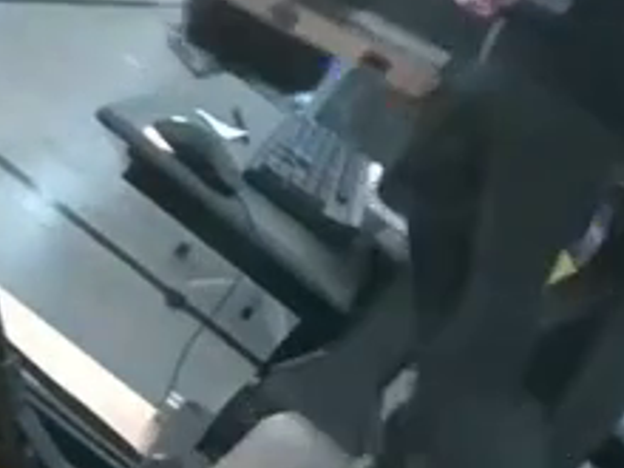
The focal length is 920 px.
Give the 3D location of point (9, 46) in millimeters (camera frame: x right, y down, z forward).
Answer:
(-1219, -750, 3692)

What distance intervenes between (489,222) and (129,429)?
53.1 centimetres

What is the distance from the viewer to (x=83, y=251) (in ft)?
8.842

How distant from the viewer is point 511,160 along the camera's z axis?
0.165 metres

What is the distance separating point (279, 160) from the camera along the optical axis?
115.5 cm

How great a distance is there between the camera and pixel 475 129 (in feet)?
0.551

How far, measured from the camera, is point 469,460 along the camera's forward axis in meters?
0.155

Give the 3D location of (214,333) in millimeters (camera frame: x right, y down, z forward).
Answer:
(-308, 310, 2835)

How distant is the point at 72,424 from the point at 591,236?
1.592ft

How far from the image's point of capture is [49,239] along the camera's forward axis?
263.2 cm

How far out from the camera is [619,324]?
0.167 m

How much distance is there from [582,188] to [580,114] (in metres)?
0.013

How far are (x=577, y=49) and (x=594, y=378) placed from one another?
0.058 m

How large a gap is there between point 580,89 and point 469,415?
61 millimetres

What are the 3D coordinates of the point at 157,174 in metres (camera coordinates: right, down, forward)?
(-0.171, -0.064, 1.012)

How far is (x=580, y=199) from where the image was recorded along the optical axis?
0.552ft

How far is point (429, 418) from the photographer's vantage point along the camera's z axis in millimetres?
161
